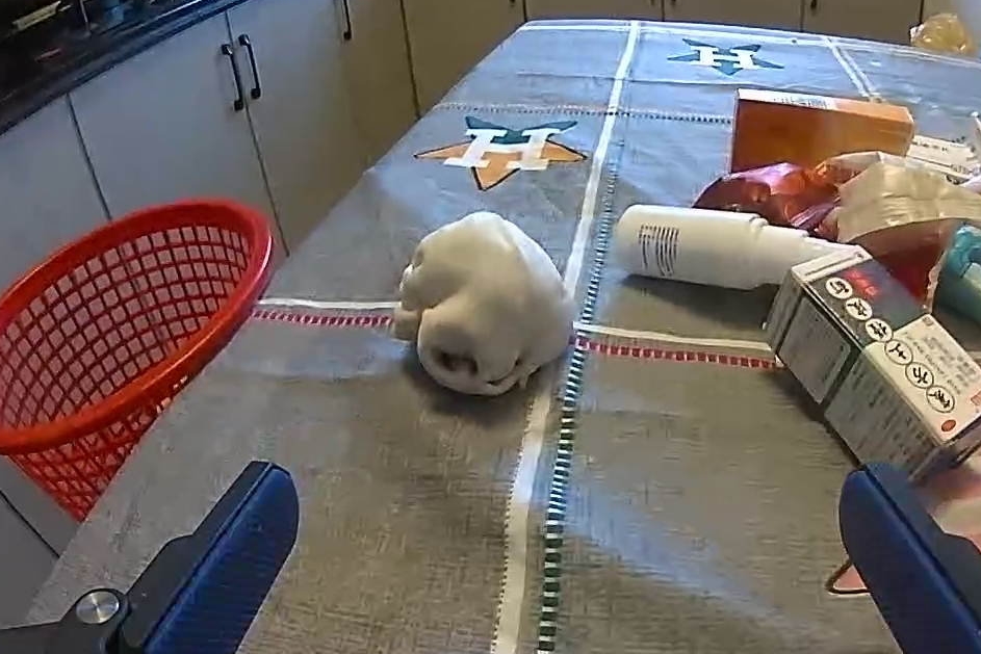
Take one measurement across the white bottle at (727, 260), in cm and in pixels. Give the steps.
True span ≈ 3.0 cm
Endpoints: (724, 287), (733, 212)
Apparent span = √((733 − 724)² + (287 − 212)²) = 76 px
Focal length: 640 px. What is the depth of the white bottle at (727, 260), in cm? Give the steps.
Depth = focal length × true span / apparent span = 640 × 3.0 / 76 = 25.3 cm
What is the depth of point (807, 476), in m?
0.18
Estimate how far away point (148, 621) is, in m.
0.06
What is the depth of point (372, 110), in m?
1.56
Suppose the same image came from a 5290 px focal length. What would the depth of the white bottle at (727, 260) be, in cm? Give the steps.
Depth = focal length × true span / apparent span = 5290 × 3.0 / 76 = 208.8 cm
